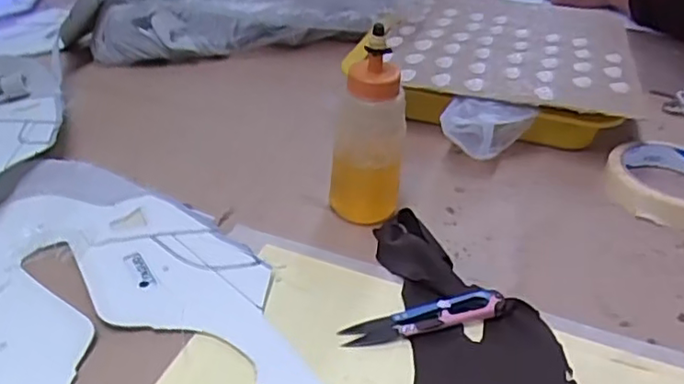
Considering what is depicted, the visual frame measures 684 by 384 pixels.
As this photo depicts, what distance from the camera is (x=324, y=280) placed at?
404 mm

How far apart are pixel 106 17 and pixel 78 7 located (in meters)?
0.033

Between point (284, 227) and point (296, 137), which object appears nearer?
point (284, 227)

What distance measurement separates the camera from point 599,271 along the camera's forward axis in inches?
16.76

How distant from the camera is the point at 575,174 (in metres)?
0.520

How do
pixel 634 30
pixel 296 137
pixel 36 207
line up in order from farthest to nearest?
1. pixel 634 30
2. pixel 296 137
3. pixel 36 207

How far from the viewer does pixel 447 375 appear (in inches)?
13.61

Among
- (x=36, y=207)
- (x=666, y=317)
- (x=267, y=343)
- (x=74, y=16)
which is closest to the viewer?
(x=267, y=343)

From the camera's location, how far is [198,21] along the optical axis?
26.30 inches

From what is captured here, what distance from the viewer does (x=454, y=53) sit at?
594mm

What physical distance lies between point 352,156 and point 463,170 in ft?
0.415

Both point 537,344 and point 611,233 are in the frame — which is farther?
point 611,233

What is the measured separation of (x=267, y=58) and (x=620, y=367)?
0.461 meters

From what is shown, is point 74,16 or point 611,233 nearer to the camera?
point 611,233

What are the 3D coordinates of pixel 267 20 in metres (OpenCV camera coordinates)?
(-0.078, -0.181, 0.665)

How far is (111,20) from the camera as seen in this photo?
2.101 ft

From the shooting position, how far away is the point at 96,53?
64.9 cm

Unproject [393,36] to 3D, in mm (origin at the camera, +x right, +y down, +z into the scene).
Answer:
(52, -156, 629)

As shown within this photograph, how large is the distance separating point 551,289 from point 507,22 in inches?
14.68

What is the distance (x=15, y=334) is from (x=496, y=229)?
0.316 metres

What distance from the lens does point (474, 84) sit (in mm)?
534

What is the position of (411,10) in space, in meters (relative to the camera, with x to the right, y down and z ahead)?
(0.072, -0.190, 0.658)

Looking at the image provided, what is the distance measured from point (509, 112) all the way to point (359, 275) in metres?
0.195
